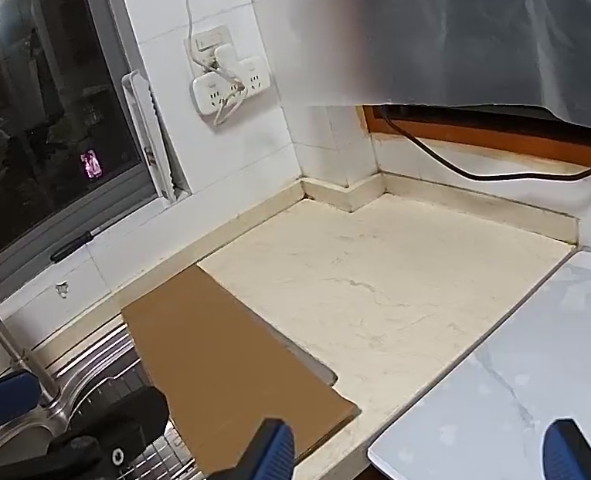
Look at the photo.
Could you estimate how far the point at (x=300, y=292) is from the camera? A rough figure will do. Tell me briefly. About 664mm from the camera.
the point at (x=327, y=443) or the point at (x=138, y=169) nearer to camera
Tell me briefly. The point at (x=327, y=443), I think.
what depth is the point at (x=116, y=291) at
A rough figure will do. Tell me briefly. Somewhere near 806mm.
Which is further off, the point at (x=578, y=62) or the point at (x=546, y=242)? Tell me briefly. The point at (x=546, y=242) is farther.
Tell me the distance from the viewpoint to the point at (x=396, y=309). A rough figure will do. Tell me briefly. Maybe 557mm.
